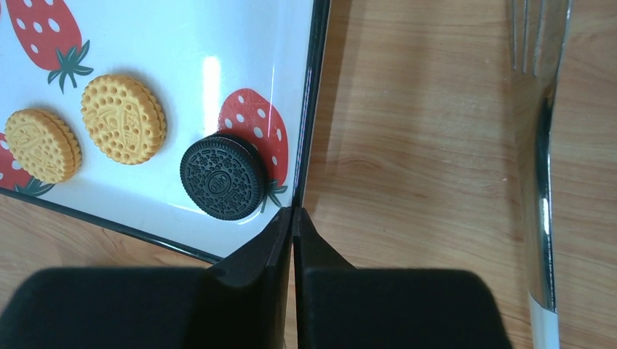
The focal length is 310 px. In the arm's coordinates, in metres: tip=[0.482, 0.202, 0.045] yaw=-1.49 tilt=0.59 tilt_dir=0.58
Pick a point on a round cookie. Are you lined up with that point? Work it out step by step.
Round cookie: pixel (121, 110)
Spot straight below the gripper: (304, 199)
Offset right in the image ≈ -0.096 m
Offset up in the image ≈ 0.044 m
Image right, in the arm's axes = (cos(yaw), sin(yaw)) = (cos(-1.49), sin(-1.49)) = (0.081, -0.997)
Image up, in the arm's axes = (-sin(yaw), cos(yaw)) = (0.997, 0.081)
Move = offset right * image right + offset up * image up = -0.096 * (0.081, -0.997) + 0.044 * (0.997, 0.081) = (0.036, 0.099) m
Target = tip + move = (0.482, 0.202) + (0.036, 0.099) = (0.518, 0.301) m
Distance to move = sqrt(0.036^2 + 0.099^2) = 0.105 m
Lined up (within 0.02 m)? 0.105 >= 0.02, so no
